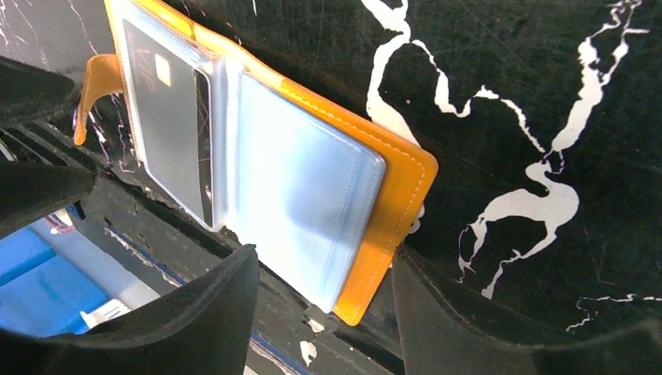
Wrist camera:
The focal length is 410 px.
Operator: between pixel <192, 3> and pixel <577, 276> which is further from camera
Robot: pixel <192, 3>
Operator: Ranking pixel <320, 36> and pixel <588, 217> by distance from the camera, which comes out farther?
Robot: pixel <320, 36>
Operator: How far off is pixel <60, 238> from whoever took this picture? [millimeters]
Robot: 544
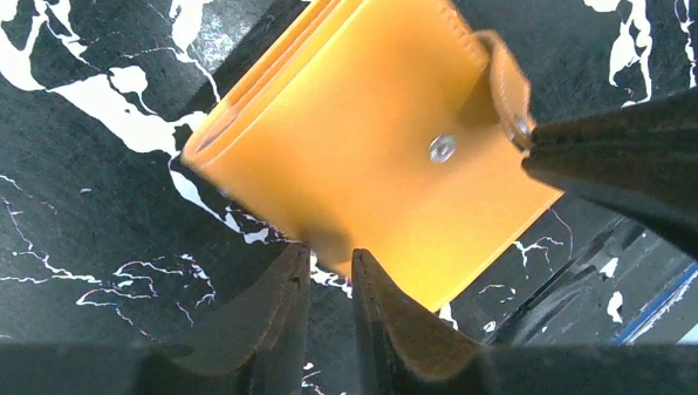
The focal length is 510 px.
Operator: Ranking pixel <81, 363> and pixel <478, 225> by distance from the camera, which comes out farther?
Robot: pixel <478, 225>
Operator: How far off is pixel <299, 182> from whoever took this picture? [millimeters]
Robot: 132
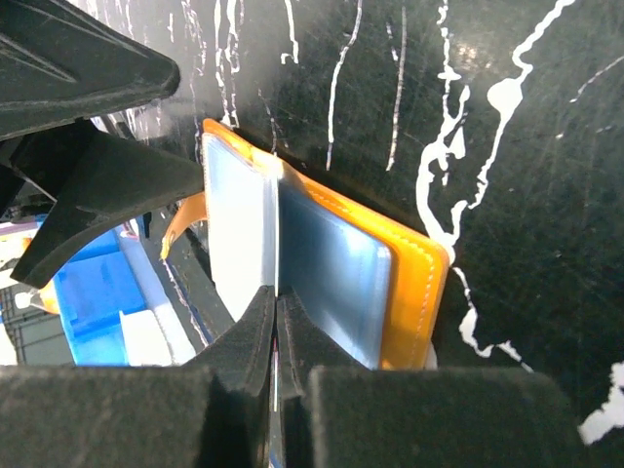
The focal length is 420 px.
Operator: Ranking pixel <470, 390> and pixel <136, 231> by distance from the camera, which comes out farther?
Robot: pixel <136, 231>
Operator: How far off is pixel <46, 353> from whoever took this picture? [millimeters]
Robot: 2589
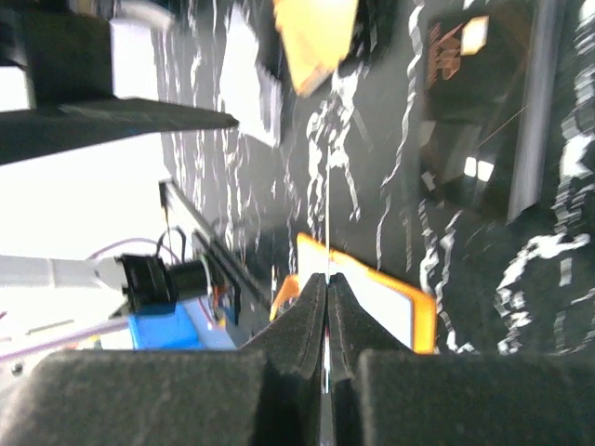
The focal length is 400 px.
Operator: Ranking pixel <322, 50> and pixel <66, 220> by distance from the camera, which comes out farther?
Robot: pixel <66, 220>
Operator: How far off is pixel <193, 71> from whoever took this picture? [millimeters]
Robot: 552
